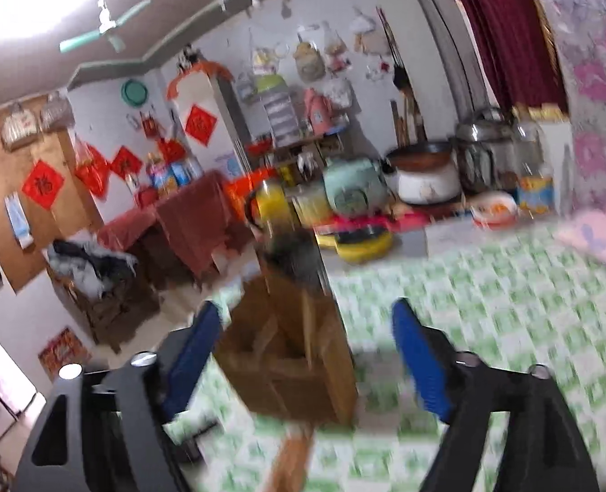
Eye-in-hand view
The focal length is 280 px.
Input: Quick one: depth of the surface at (443, 61)?
Output: about 1.58 meters
Input: Distance of the surface at (200, 68) from the lens?
Output: about 2.04 meters
Input: How far does the surface at (310, 217) lie from the point of view of this shot?
Output: about 1.08 meters
Input: The surface at (318, 407) or the surface at (452, 34): which one is farther away from the camera?
Output: the surface at (452, 34)
Input: Say the depth of the surface at (342, 93).
Output: about 2.07 meters
